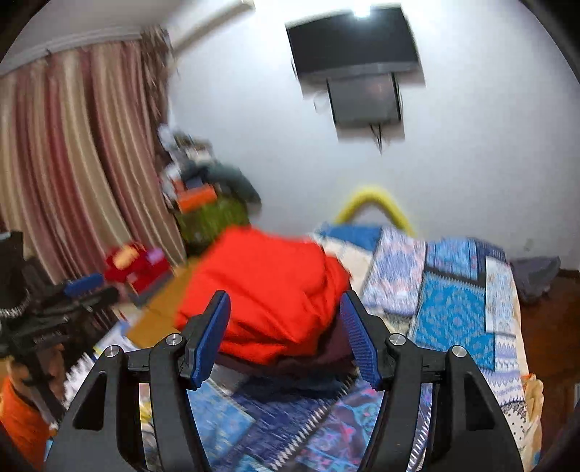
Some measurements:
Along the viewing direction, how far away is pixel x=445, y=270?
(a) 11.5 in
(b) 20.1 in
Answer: b
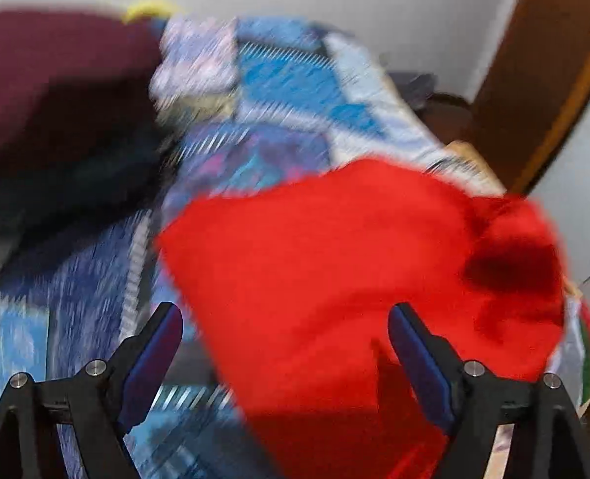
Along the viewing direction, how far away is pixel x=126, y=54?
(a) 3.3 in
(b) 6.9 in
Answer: b
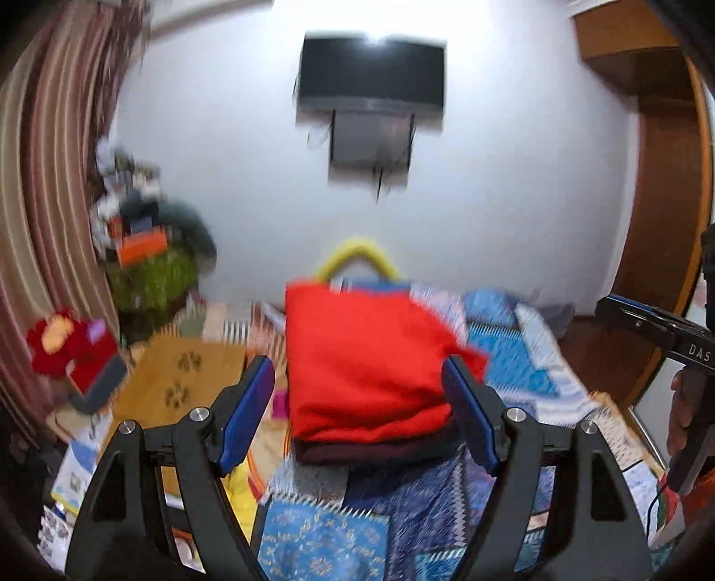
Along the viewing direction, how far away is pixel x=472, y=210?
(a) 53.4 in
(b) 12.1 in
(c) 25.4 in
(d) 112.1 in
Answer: a
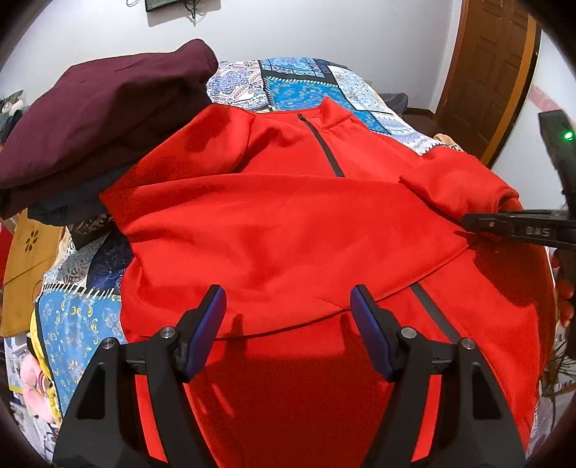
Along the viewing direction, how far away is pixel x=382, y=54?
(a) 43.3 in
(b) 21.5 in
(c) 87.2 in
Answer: a
